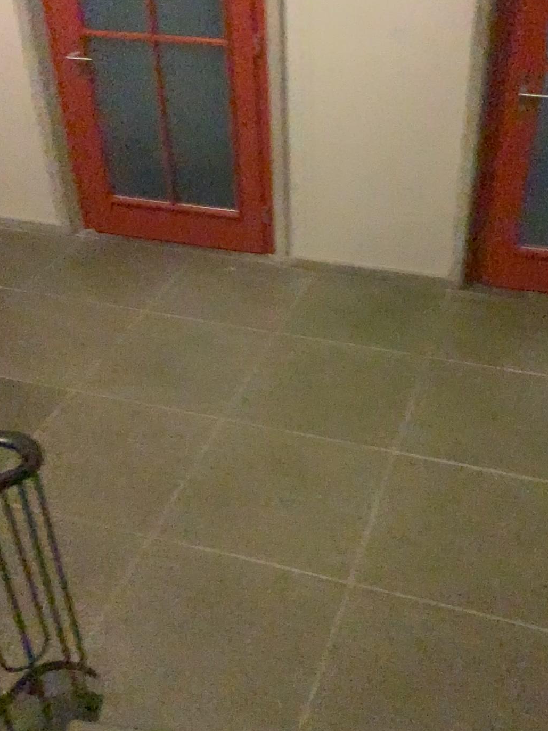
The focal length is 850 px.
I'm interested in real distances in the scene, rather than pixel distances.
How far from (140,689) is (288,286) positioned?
237 centimetres

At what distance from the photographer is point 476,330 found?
4.03 metres

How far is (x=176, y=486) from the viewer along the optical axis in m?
3.25

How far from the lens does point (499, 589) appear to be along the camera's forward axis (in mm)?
2773

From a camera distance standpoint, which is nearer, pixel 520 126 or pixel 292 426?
pixel 292 426

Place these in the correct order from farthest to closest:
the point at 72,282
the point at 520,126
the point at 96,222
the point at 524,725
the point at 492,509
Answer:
the point at 96,222 → the point at 72,282 → the point at 520,126 → the point at 492,509 → the point at 524,725

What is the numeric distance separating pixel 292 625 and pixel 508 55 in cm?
258

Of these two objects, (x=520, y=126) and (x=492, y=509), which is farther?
(x=520, y=126)

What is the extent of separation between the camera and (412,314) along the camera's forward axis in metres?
4.16

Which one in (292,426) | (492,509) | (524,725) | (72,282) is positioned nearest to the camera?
(524,725)

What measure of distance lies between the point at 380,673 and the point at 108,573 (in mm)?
980

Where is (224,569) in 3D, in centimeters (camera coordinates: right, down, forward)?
(-17, 70, 290)

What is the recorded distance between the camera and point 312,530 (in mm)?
3032

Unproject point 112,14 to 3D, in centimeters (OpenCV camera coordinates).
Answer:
(-79, -172, 419)

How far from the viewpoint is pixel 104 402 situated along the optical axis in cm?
369

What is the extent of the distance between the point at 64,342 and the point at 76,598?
155 cm

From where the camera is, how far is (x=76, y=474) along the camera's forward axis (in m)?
3.32

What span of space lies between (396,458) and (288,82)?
1.89m

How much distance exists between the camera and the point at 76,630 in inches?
106

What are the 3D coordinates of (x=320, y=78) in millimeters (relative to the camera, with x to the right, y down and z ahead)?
(217, -1340, 3952)

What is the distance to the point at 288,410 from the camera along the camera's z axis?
3.60 meters

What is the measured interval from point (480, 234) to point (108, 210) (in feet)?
6.79
